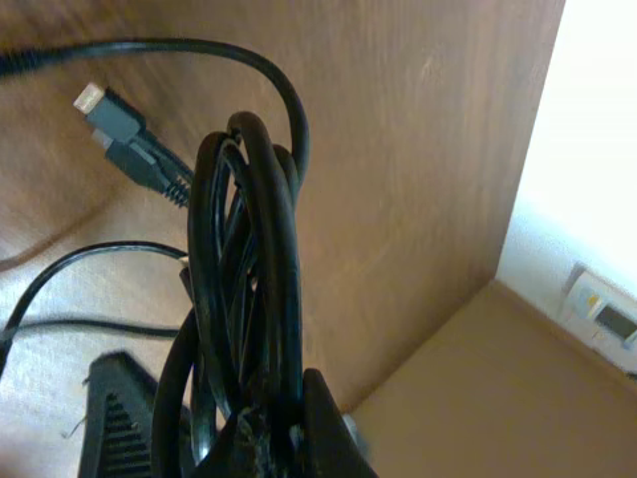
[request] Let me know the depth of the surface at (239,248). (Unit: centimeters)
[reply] 9.8 cm.
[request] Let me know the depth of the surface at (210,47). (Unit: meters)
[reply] 0.226 m.
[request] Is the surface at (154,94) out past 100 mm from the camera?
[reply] Yes.
